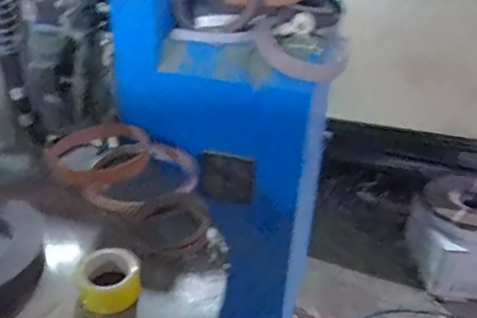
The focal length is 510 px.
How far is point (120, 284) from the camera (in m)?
0.809
